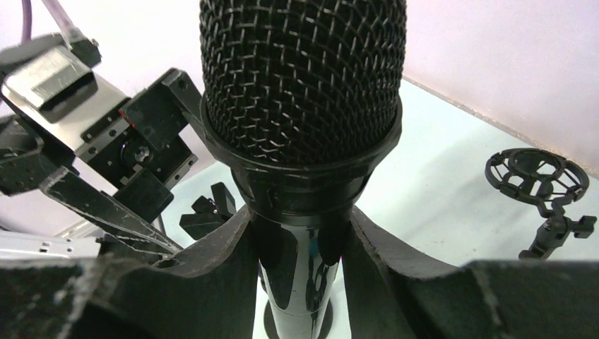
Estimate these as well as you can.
Query: Is the spot at 126,82 further away from the camera than the spot at 491,207? (yes/no)
Result: Yes.
Query: Tell me how far into the scene the spot at 328,192 sits, measured from the camera.
Result: 8.1 cm or so.
Query: Taking depth into account, what's the distance between the spot at 287,247 and the spot at 440,92?
Result: About 76.7 cm, straight-line.
